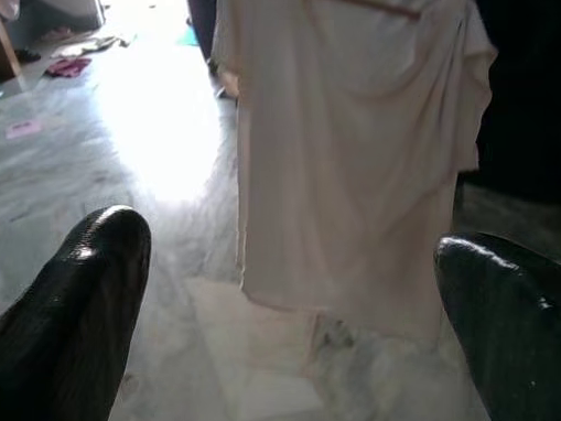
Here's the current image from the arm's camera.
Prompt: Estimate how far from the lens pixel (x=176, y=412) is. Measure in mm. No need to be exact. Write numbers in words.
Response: eight hundred thirty-two millimetres

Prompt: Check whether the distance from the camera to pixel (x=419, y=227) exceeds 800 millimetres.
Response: no

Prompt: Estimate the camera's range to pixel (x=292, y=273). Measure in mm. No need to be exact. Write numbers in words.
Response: seven hundred seventy-eight millimetres

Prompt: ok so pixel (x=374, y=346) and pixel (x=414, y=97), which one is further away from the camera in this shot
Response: pixel (x=374, y=346)

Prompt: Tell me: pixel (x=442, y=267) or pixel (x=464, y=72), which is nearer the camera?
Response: pixel (x=442, y=267)

